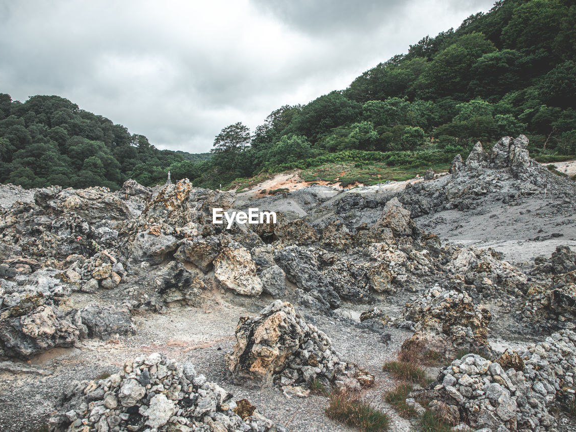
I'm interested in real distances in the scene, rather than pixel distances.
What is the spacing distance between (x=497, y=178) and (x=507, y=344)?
922 inches

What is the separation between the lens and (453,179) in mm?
30058

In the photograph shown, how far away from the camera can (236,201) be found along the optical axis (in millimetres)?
39106

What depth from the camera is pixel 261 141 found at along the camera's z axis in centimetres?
6794

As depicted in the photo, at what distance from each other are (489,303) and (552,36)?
7901 cm

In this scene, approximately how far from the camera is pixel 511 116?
47381 mm

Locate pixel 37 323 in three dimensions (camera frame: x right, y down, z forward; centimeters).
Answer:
(-448, 193, 576)

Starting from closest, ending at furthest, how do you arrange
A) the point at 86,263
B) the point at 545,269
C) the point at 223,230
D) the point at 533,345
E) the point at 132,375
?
the point at 132,375, the point at 533,345, the point at 86,263, the point at 545,269, the point at 223,230

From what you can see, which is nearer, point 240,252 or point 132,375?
point 132,375

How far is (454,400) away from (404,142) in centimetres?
5166

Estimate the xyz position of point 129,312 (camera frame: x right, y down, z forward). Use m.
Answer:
(-3.92, 2.38, 7.94)

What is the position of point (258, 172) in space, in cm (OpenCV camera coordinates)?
(-496, -731, 5392)

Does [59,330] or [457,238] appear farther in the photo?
[457,238]

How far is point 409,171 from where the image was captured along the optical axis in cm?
4087

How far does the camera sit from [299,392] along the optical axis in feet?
18.0

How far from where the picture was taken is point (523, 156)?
1030 inches

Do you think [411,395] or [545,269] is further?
[545,269]

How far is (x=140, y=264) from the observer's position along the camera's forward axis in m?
10.6

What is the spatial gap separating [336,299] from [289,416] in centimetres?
634

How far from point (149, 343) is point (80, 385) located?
273 cm

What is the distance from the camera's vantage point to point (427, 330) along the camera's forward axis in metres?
7.60

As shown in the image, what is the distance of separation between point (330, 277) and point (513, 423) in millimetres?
7567

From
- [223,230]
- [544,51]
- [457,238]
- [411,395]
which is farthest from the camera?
[544,51]
